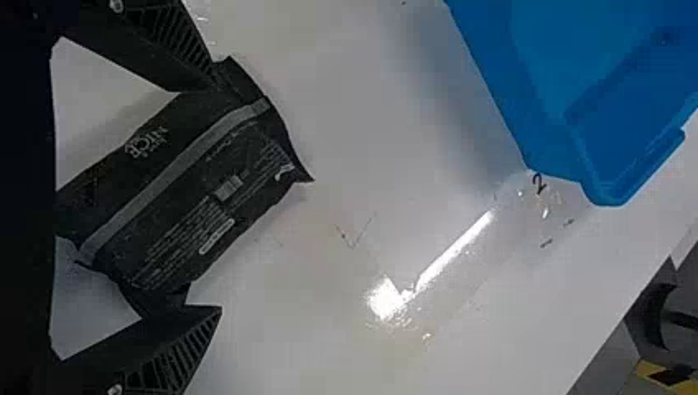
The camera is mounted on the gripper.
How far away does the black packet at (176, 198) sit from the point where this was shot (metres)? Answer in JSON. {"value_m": 0.193}
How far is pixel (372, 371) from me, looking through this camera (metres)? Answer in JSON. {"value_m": 0.263}
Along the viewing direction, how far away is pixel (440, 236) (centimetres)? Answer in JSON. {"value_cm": 28.6}
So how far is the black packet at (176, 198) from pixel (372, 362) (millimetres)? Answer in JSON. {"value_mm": 178}
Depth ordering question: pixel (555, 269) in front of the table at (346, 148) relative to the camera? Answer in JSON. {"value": false}
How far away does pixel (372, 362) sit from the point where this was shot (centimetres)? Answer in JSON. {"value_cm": 26.3}
